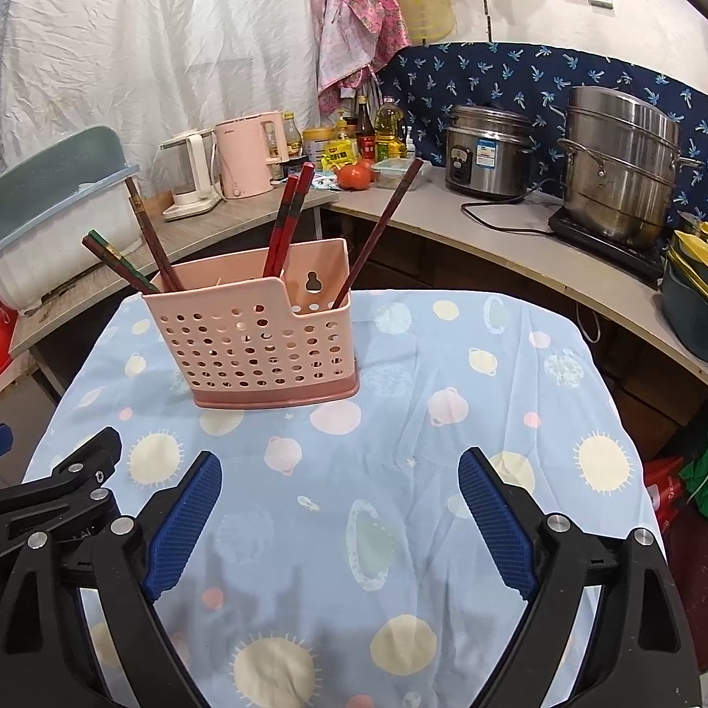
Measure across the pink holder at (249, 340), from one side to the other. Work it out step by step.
Actual size ≈ 16.1 cm
Edge pixels: (242, 251), (264, 408)
Apparent size = √((264 - 242)² + (408 - 251)²) = 159 px
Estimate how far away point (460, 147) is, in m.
0.711
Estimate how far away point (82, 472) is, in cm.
9.0
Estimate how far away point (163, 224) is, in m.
0.729
